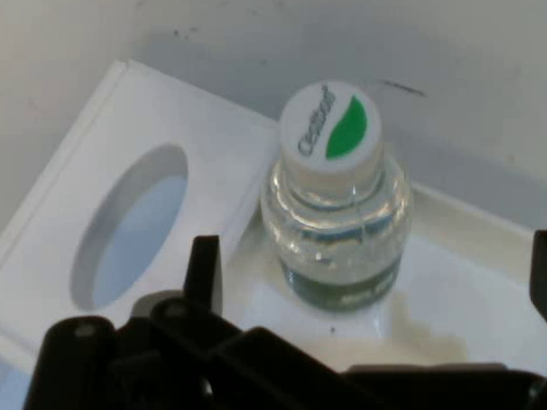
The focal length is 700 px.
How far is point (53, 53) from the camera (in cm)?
48.5
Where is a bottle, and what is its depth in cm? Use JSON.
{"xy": [337, 203], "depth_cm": 23.4}
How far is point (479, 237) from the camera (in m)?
0.341
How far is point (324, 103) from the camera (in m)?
0.217
